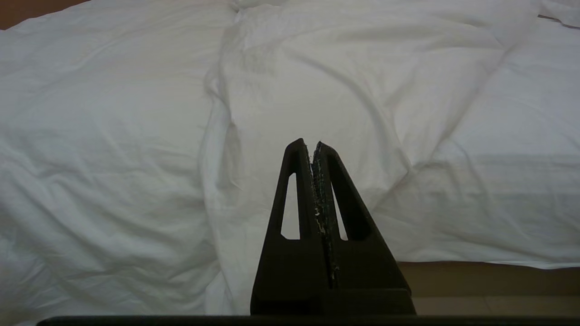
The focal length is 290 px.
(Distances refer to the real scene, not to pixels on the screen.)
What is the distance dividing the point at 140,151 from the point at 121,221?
107mm

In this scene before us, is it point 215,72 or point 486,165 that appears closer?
point 486,165

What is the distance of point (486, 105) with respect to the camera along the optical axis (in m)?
0.46

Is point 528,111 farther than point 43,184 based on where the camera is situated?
Yes

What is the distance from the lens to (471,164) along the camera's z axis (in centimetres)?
43.0

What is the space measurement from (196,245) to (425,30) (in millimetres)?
496

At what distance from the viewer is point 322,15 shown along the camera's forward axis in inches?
19.74

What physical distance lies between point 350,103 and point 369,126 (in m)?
0.04

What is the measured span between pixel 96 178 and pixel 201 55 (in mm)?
320

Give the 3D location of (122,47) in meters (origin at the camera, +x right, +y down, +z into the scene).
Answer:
(-0.369, -0.260, 0.643)

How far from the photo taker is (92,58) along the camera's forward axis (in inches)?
23.85

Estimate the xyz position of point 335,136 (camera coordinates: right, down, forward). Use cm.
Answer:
(5.7, -3.7, 37.2)

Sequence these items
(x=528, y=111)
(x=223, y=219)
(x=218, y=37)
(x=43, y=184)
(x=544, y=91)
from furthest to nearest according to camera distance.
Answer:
1. (x=218, y=37)
2. (x=544, y=91)
3. (x=528, y=111)
4. (x=43, y=184)
5. (x=223, y=219)

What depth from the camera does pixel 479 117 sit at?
44.0cm

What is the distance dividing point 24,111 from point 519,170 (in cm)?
77.1

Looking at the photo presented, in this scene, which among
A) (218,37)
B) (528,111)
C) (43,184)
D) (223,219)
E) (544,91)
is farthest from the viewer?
(218,37)

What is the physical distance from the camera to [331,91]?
384 millimetres

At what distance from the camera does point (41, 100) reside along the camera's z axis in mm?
468

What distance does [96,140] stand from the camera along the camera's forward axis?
0.43 metres

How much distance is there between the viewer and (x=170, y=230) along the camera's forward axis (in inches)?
16.95

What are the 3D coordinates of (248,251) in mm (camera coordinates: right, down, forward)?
(-50, 102, 347)

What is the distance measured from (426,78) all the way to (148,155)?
42.2 cm

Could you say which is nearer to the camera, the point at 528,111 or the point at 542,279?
the point at 528,111
